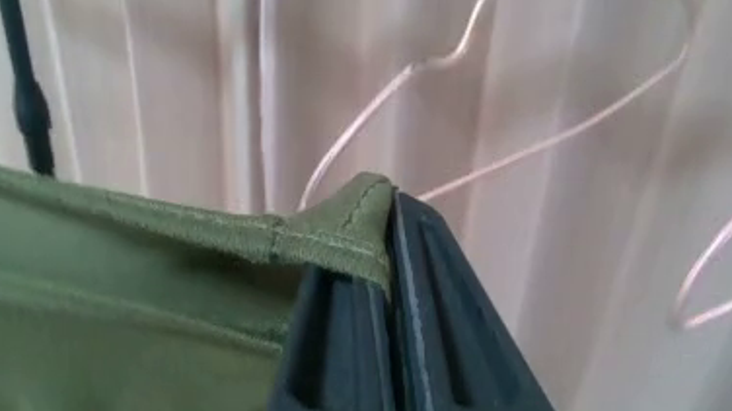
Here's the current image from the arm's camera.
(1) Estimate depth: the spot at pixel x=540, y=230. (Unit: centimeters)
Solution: 77.2 centimeters.
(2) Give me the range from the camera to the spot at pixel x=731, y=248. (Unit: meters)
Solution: 0.712 meters.
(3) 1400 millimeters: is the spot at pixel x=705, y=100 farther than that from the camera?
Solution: Nope.
